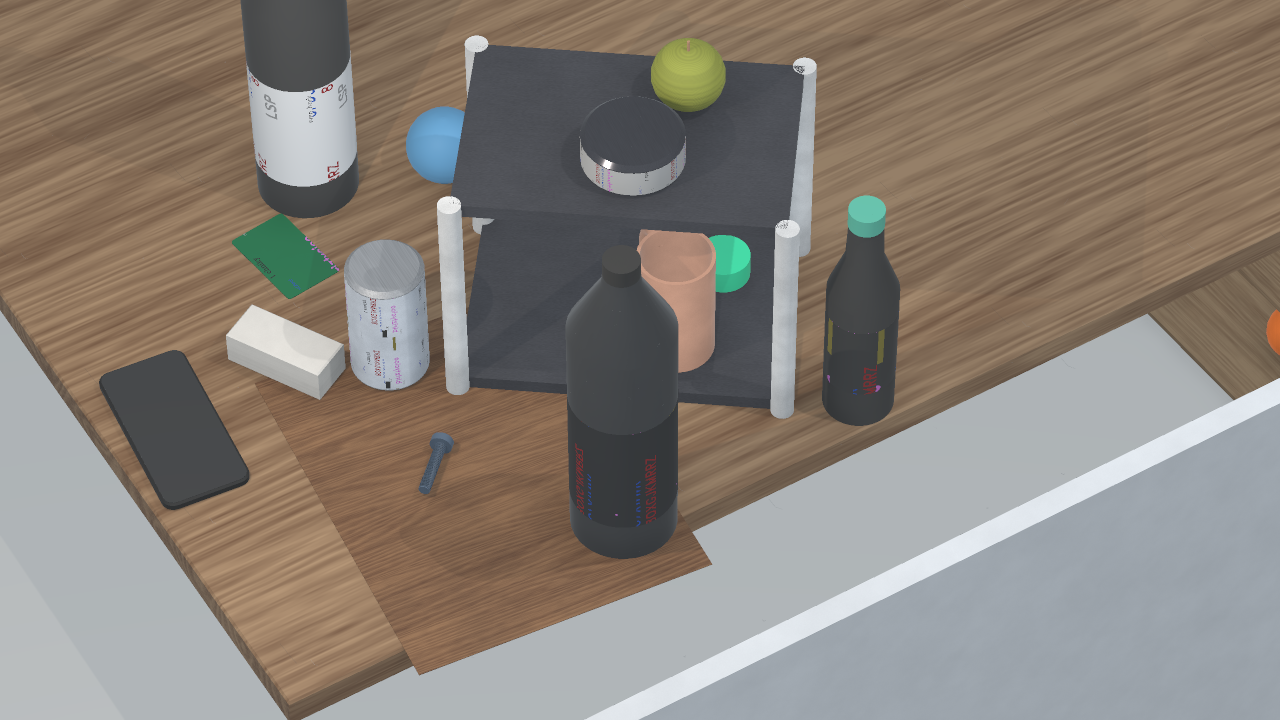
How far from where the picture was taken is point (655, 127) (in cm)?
377.5

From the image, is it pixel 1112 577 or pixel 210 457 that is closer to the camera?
pixel 1112 577

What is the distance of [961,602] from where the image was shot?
3436 millimetres

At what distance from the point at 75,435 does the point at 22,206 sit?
903 millimetres

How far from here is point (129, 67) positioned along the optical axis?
4.18 metres

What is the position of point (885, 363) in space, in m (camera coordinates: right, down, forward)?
(0.201, 0.003, 3.857)

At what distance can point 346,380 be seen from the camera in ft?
12.92

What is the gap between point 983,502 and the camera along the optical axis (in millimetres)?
4884

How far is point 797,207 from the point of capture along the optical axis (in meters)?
3.98

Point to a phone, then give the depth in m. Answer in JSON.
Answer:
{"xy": [174, 429], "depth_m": 3.895}

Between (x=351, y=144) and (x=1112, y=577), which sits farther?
(x=351, y=144)

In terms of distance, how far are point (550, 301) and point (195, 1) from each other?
0.50 meters

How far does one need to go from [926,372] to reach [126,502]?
1.23 meters

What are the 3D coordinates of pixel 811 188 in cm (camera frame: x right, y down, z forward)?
(14.5, -14.5, 397.3)

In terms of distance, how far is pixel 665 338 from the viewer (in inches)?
143.57

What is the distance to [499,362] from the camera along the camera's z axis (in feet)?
12.91

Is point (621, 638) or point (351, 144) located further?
point (621, 638)

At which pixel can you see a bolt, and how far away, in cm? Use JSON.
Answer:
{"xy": [439, 449], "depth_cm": 387.1}

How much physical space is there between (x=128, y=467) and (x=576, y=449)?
396mm
